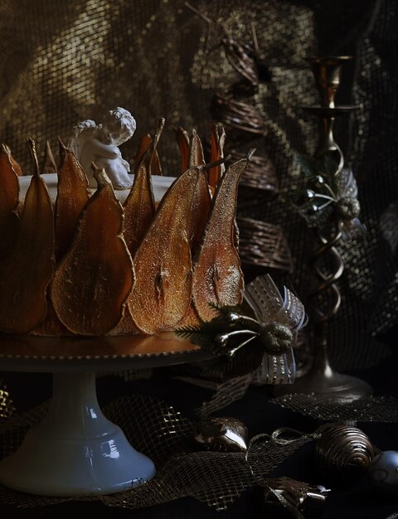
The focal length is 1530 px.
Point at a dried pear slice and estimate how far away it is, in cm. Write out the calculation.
Pixel: (219, 250)
Opposite edges: (207, 320), (235, 162)
Size in pixels = √((235 − 207)² + (320 − 162)²) = 160 px
Real size ≈ 10.1 cm
Depth = focal length × real size / size in pixels = 1530 × 10.1 / 160 = 96.6 cm
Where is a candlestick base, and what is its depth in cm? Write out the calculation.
Pixel: (327, 385)
Opposite edges: (275, 386), (371, 387)
Size in pixels = √((371 − 275)² + (387 − 386)²) = 96 px
Real size ≈ 7.3 cm
Depth = focal length × real size / size in pixels = 1530 × 7.3 / 96 = 116.3 cm
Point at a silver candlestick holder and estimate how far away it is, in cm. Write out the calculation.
Pixel: (327, 243)
Opposite edges: (325, 395), (332, 56)
Size in pixels = √((332 − 325)² + (395 − 56)²) = 339 px
Real size ≈ 25.9 cm
Depth = focal length × real size / size in pixels = 1530 × 25.9 / 339 = 116.9 cm
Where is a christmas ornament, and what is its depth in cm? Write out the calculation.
Pixel: (252, 332)
Opposite edges: (204, 348), (303, 308)
Size in pixels = √((303 − 204)² + (348 − 308)²) = 107 px
Real size ≈ 6.3 cm
Depth = focal length × real size / size in pixels = 1530 × 6.3 / 107 = 90.1 cm
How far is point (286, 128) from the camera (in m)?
1.322
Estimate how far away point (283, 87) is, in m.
1.321
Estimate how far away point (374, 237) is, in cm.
132.0
